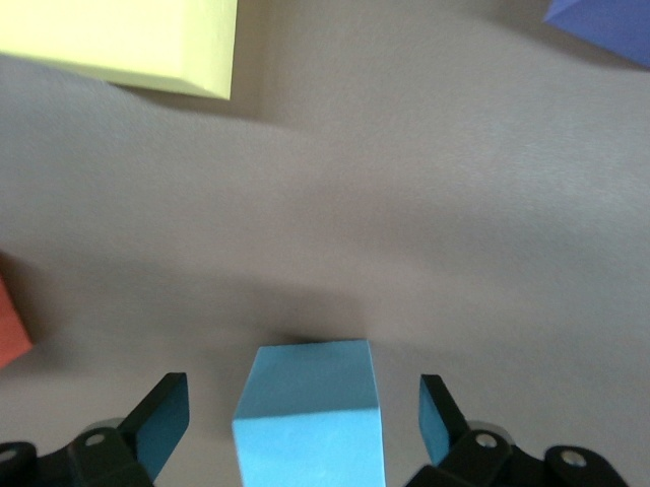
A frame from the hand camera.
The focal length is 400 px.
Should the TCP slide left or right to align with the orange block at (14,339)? left
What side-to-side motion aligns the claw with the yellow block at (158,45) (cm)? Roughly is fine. left: 4 cm
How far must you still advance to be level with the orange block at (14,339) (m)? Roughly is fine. 0.04 m
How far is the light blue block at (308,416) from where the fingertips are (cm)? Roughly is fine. 1 cm
